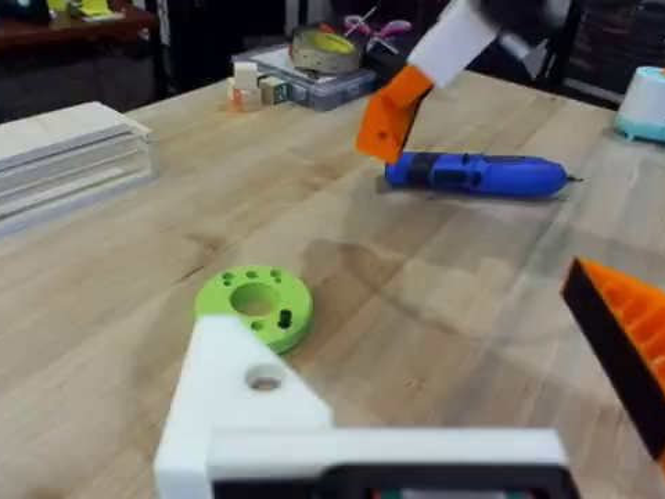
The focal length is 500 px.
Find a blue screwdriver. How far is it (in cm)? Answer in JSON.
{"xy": [480, 173], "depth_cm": 54.9}
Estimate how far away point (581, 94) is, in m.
1.645
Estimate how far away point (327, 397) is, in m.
0.342
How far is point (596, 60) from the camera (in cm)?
159.8
